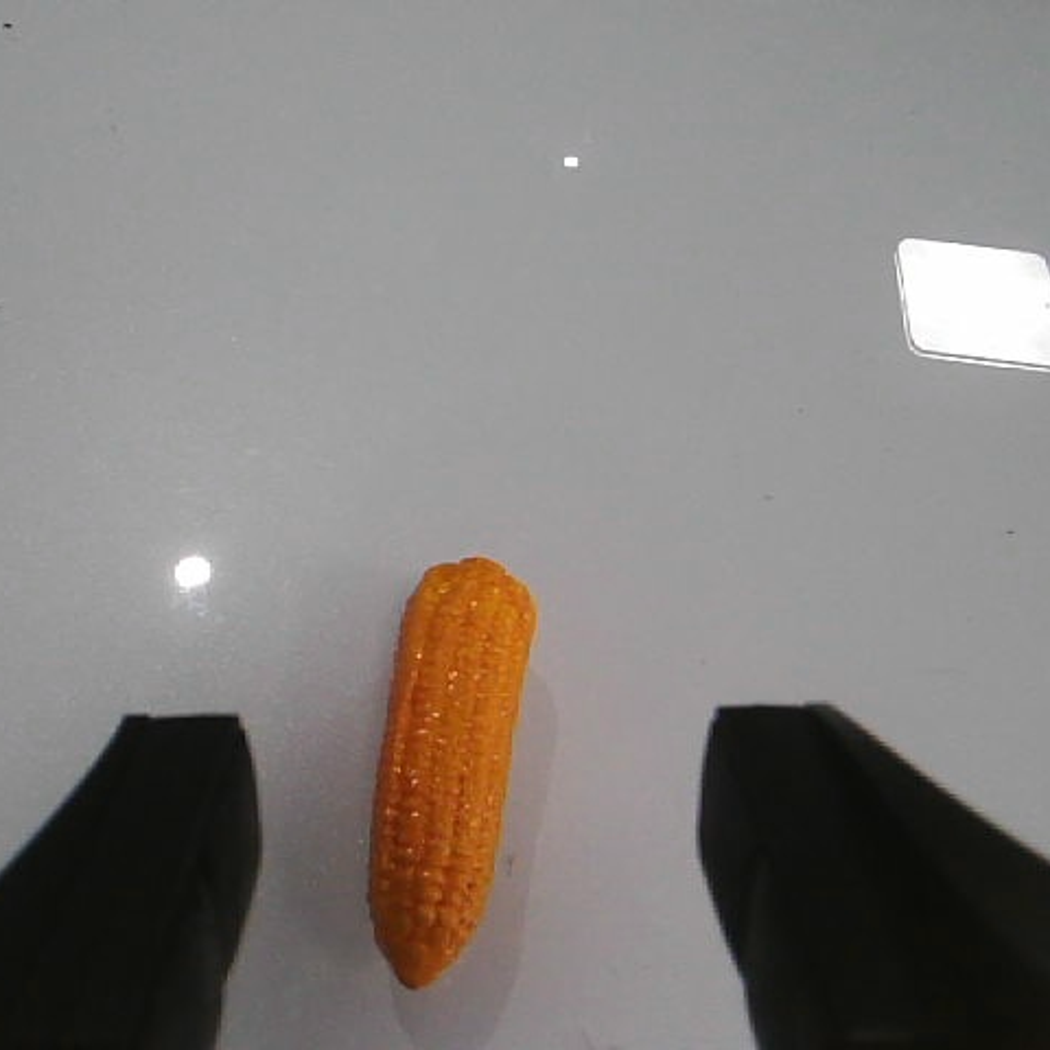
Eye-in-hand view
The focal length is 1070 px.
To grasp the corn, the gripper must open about 42 mm.
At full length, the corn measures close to 138 mm.
